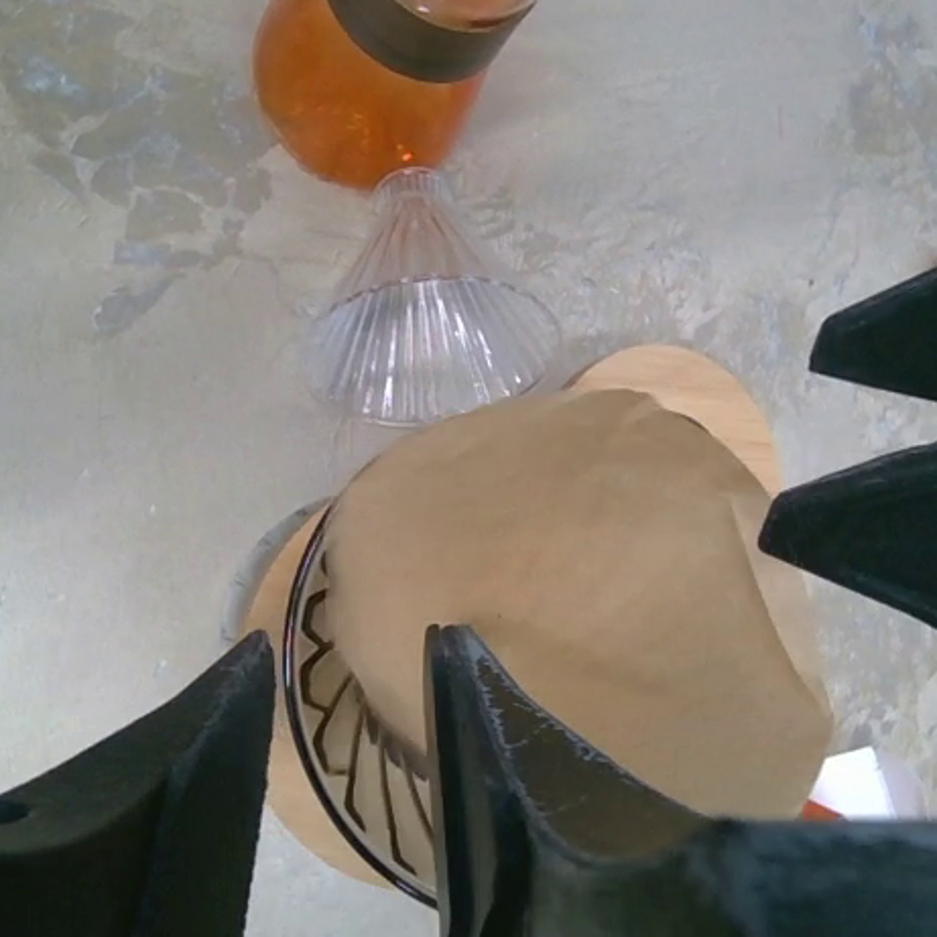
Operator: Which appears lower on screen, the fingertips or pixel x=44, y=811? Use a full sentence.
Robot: Pixel x=44, y=811 is lower in the picture.
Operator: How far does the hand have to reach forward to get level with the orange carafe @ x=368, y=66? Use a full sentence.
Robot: Along the gripper's pointing direction, the orange carafe @ x=368, y=66 lies ahead of the fingertips by 0.218 m.
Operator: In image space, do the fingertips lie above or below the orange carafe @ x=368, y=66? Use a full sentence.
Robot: In the frame, the fingertips are below the orange carafe @ x=368, y=66.
